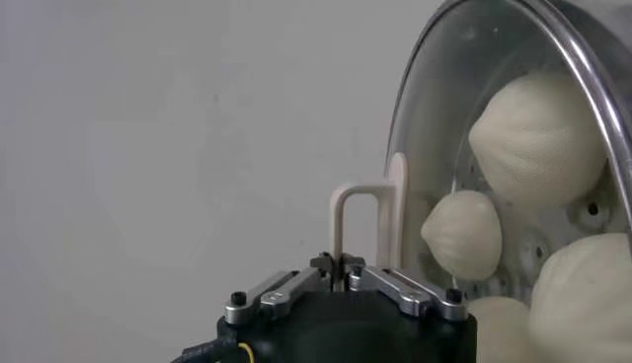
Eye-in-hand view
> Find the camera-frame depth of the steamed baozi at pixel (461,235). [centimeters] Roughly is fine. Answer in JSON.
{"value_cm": 25}
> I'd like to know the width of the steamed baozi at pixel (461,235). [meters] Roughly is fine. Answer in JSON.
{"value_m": 0.06}
